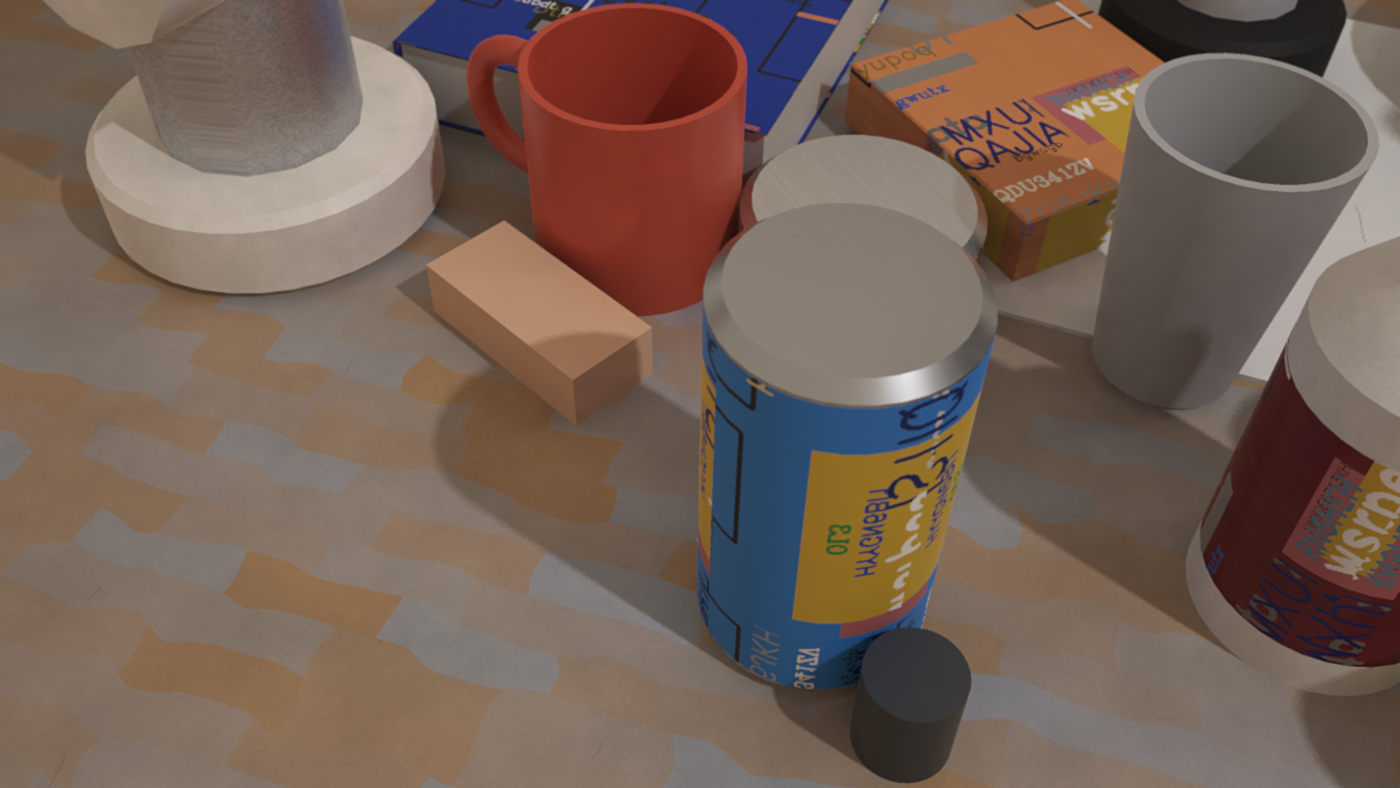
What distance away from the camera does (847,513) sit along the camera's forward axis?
0.298 metres

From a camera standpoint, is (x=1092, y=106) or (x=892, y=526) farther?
(x=1092, y=106)

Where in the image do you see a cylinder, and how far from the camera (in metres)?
[909, 704], 0.321 metres

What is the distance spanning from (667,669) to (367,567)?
95 millimetres

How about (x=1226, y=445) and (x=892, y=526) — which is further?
(x=1226, y=445)

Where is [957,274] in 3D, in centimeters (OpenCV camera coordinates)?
(5.8, -2.7, 29.4)

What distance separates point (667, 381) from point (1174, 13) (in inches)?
10.68

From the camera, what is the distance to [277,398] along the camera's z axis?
0.431m

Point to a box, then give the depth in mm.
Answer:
(1017, 123), 492 mm

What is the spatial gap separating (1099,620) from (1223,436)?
0.090 m

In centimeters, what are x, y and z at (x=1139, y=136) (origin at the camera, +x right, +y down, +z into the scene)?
(12.6, -7.4, 37.5)

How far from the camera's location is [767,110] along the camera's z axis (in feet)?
1.593

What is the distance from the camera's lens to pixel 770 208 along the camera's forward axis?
17.48 inches

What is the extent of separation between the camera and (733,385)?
286 mm

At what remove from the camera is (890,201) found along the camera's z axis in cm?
44.7

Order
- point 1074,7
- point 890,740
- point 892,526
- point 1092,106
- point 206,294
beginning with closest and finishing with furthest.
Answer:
point 892,526, point 890,740, point 206,294, point 1092,106, point 1074,7

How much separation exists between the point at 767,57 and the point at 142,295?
0.248m

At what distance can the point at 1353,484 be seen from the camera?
1.014 ft

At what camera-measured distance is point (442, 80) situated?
0.522 m
